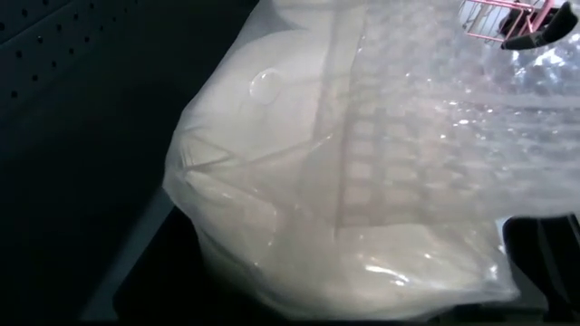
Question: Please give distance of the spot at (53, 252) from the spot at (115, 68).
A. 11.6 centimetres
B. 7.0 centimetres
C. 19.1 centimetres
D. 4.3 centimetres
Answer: C

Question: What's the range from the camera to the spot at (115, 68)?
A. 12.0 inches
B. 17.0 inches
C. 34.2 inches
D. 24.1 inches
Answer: A

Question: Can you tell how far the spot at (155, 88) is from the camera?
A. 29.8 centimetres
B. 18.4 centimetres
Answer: A

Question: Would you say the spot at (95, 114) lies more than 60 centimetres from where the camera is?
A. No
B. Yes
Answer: A

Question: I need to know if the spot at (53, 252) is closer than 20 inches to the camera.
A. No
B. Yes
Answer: B

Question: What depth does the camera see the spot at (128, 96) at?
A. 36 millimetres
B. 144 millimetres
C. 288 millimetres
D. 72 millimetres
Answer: C

